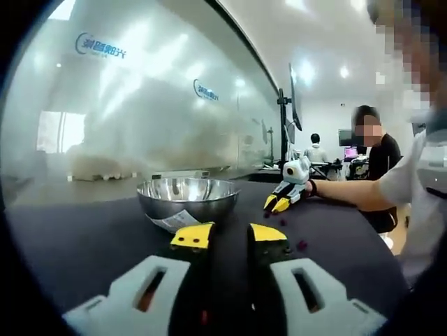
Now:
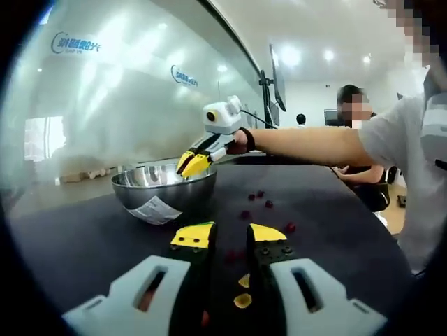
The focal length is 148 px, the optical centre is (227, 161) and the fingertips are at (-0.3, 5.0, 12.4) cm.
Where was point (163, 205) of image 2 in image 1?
[191, 218]
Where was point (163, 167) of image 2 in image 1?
[186, 181]
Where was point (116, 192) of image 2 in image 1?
[141, 201]
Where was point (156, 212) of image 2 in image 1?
[182, 224]
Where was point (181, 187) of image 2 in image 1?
[207, 204]
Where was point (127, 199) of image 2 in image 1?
[151, 209]
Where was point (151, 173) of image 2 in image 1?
[174, 186]
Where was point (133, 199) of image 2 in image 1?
[157, 210]
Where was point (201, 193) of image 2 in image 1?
[224, 210]
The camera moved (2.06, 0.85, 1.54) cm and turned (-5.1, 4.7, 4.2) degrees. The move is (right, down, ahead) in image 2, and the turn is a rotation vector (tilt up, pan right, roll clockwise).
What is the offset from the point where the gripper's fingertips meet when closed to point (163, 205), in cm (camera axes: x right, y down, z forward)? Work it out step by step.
In image 1: (191, 218)
Lens distortion: too large to triangulate
Depth by eye ≈ 17.4 cm
Right of the camera ≈ -8.4 cm
Down from the camera ≈ 5.7 cm
From the fingertips = (right, down, depth) − fingertips = (-8.4, 5.7, 17.4) − (-0.3, 5.0, 12.4) = (-8.1, 0.7, 5.0) cm
Would closing now pinch that exact spot? no
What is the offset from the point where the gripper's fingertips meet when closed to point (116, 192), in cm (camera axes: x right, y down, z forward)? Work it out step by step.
In image 1: (141, 201)
Lens distortion: too large to triangulate
Depth by eye ≈ 17.4 cm
Right of the camera ≈ -16.8 cm
Down from the camera ≈ 4.6 cm
From the fingertips = (right, down, depth) − fingertips = (-16.8, 4.6, 17.4) − (-0.3, 5.0, 12.4) = (-16.5, -0.4, 5.0) cm
Would closing now pinch that exact spot? no
